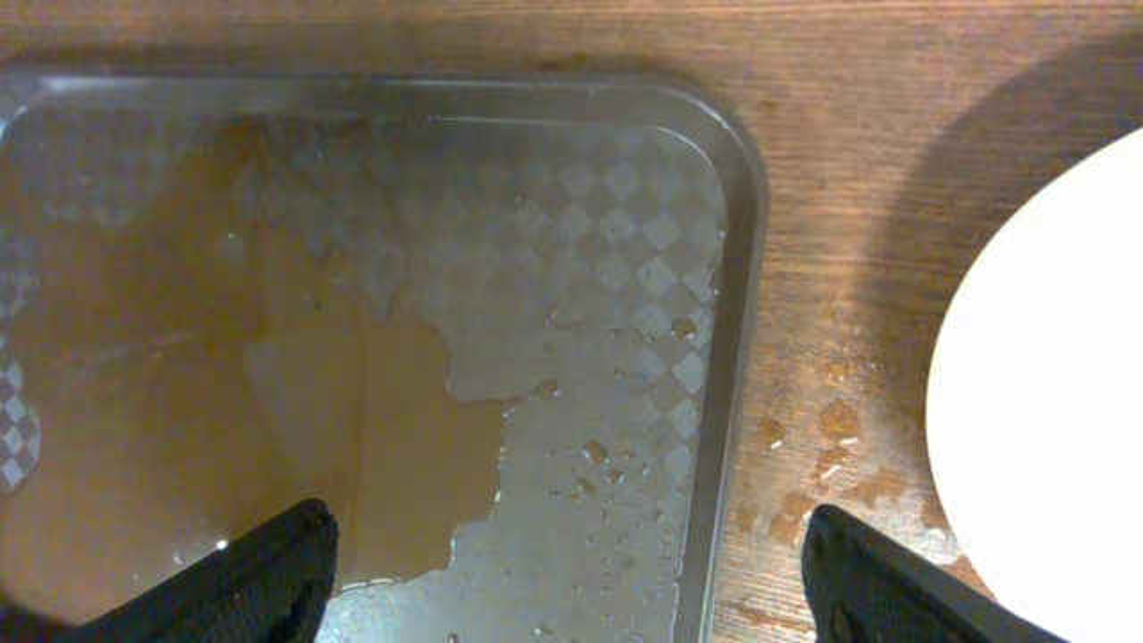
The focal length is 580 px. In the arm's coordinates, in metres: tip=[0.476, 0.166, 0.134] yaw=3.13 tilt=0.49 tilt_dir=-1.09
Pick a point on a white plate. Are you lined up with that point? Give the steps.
White plate: at (1063, 384)
Where the gripper would land: (652, 408)
Error right in the picture ≈ 0.136 m
Error up in the picture ≈ 0.014 m
Picture right, in the arm's axes = (cos(yaw), sin(yaw)) = (cos(3.13), sin(3.13)) = (-1.000, 0.012)
Picture up, in the arm's axes = (-sin(yaw), cos(yaw)) = (-0.012, -1.000)
Move = error right · picture right + error up · picture up = 0.136 · (-1.000, 0.012) + 0.014 · (-0.012, -1.000) = (-0.136, -0.012) m
Target = tip + move = (0.476, 0.166) + (-0.136, -0.012) = (0.340, 0.154) m
Length of the move = √((-0.136)² + (-0.012)²) = 0.137 m
Lined up (within 0.02 m)? 0.137 ≥ 0.02, so no
